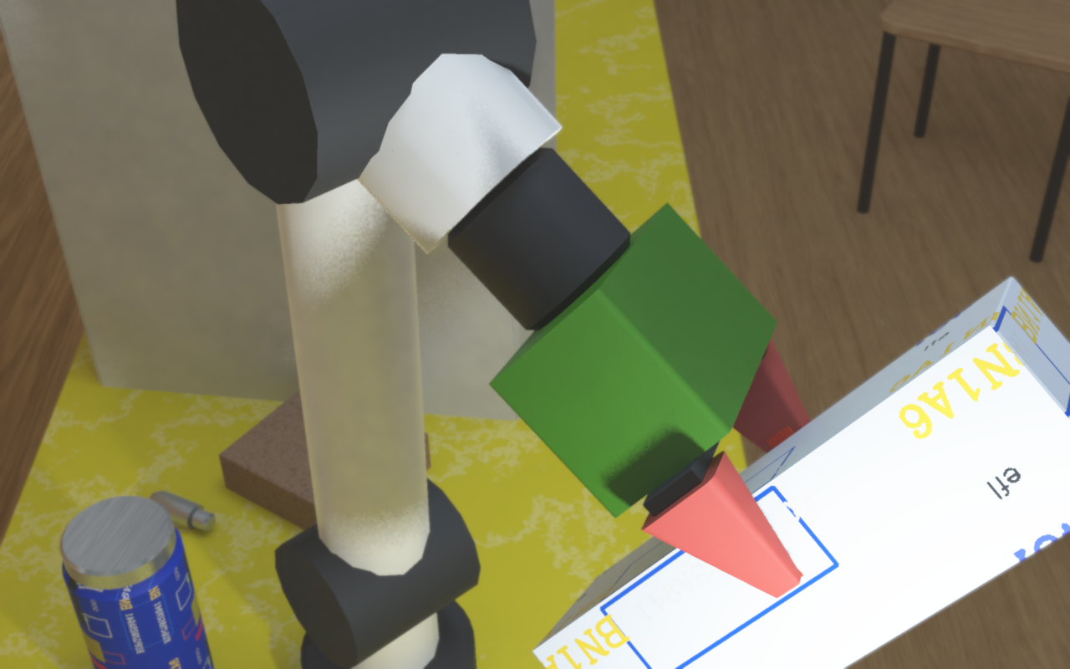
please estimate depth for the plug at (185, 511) From where the picture was taken, the plug at (185, 511) is about 99.5 cm away.
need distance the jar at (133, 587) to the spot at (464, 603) The 3D distance between the jar at (133, 587) and the spot at (464, 603) comes to 24.2 cm.
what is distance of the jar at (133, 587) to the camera From the viewpoint of this photo, the jar at (133, 587) is 79.2 cm away.
